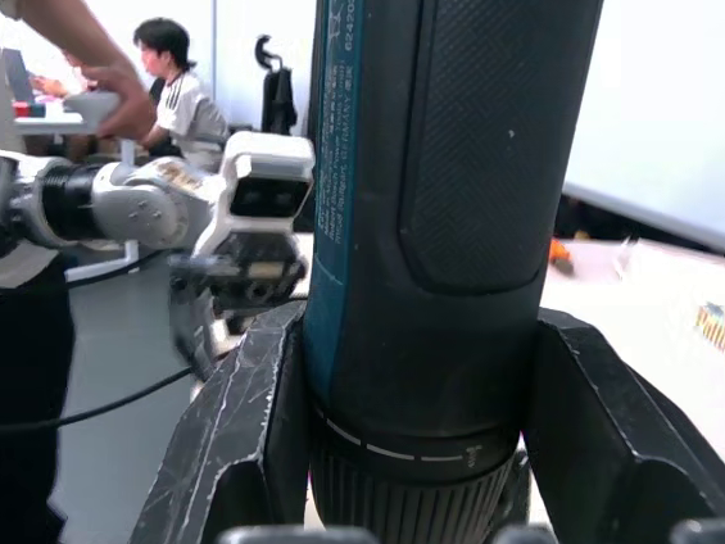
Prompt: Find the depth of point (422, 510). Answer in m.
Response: 0.081 meters

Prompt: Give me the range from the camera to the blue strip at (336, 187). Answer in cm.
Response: 6.7 centimeters

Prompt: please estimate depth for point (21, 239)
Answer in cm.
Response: 36.6 centimeters

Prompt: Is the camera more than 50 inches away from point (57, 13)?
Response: no

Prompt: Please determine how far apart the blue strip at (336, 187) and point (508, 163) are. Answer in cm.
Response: 2.2 centimeters

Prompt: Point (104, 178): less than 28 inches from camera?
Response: yes

